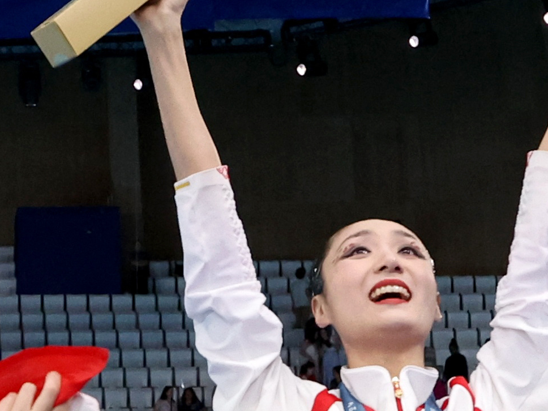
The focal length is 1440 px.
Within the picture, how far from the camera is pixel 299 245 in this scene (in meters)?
23.3

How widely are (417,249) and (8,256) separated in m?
18.9

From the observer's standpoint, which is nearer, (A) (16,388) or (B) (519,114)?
(A) (16,388)

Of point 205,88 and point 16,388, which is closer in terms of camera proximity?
point 16,388

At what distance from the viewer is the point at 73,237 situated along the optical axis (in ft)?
68.5

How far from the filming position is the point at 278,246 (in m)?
23.3

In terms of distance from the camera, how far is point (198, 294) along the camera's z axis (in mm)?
2931

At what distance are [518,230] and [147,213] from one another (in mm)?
20289

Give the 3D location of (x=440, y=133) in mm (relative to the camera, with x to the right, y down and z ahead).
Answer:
(2653, -1151, 23847)

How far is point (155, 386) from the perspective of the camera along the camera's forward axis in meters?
18.1

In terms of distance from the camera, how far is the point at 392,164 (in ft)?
77.8

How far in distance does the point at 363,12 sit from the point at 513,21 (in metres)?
10.5

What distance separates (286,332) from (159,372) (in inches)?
79.3

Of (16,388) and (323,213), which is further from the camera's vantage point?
(323,213)

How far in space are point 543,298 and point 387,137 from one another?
818 inches

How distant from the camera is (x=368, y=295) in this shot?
3.15 m

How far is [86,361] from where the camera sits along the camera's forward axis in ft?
8.34

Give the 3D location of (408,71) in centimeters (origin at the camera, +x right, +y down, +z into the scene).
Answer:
(215, -217, 2397)

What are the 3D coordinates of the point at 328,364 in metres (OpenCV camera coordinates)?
(0.67, 1.98, 18.11)

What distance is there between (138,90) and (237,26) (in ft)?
6.13

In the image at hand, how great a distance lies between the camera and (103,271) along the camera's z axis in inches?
821
